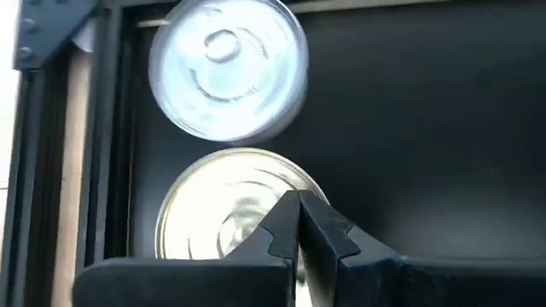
hand-frame displacement to the silver lid at (227, 69) (millimeters; positive means right and up and forward) = [-34, 49, 48]
